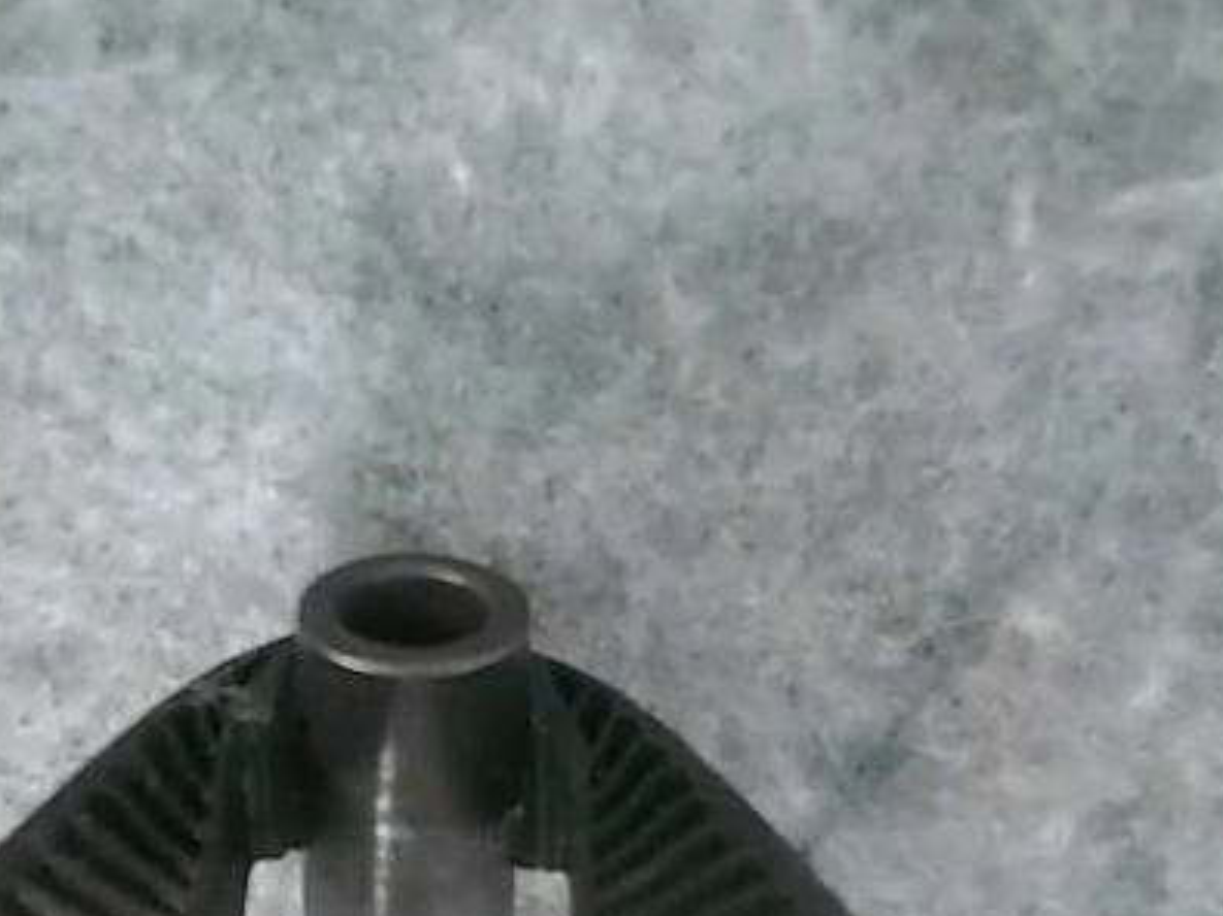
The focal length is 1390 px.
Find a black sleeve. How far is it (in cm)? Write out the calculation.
Pixel: (404, 852)
Edges: (320, 786), (527, 786)
Size in pixels = 527 - 320 = 207 px
True size ≈ 1.7 cm
Depth = focal length * true size / size in pixels = 1390 * 1.7 / 207 = 11.4 cm
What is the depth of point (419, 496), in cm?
13.0
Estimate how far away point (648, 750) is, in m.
0.111
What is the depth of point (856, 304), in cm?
12.6
